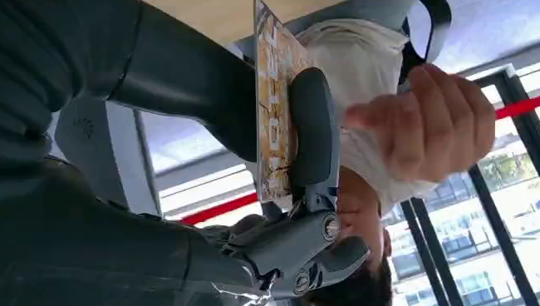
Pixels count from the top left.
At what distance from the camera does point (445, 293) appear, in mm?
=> about 2895 mm
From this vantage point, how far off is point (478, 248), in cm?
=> about 289.1 cm
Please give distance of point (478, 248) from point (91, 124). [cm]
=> about 302.0 cm
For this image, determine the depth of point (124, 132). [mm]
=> about 1365 mm
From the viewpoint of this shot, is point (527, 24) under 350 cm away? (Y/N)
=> Y
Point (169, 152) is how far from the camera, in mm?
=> about 3007 mm
